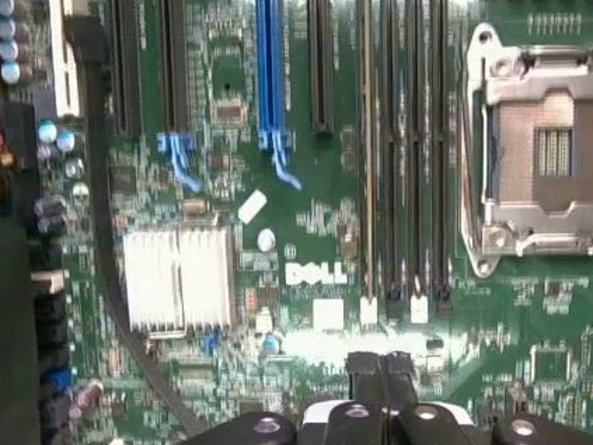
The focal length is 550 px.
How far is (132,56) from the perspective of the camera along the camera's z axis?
0.237 meters

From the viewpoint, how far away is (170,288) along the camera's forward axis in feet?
0.795

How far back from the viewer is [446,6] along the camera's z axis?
0.219 m

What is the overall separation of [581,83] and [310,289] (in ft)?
0.466

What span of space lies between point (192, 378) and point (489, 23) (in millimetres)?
202

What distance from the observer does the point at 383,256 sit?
9.28 inches

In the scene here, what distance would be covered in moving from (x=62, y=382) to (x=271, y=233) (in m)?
0.117

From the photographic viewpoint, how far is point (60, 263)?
0.256 m

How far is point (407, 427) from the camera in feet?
0.340

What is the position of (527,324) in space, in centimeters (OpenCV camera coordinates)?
(10.1, 4.5, 23.5)

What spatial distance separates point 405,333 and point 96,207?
0.144 m

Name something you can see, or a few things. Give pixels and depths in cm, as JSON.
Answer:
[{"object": "green motherboard", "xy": [316, 219], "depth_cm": 23.9}]

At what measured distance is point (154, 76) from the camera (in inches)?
9.44

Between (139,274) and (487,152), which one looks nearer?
(487,152)

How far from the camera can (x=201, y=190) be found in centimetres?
24.4

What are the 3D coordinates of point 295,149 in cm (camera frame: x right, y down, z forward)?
(0.0, -3.1, 23.6)
